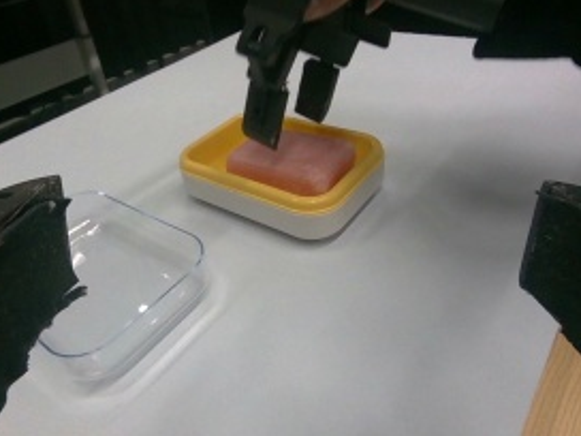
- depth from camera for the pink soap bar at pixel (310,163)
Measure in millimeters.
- 296 mm
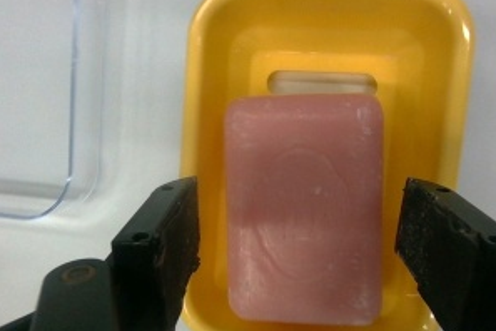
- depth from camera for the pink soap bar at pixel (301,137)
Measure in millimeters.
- 116 mm
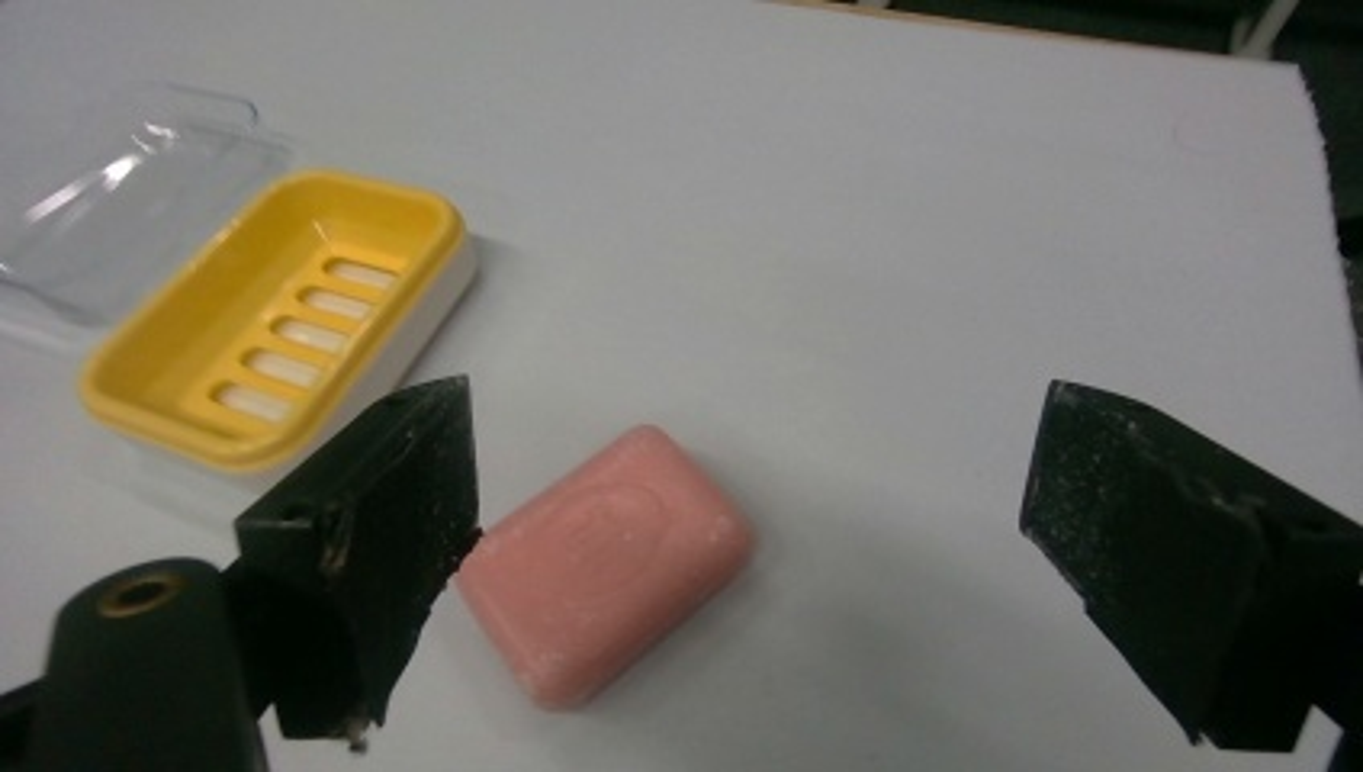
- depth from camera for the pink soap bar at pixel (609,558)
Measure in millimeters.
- 195 mm
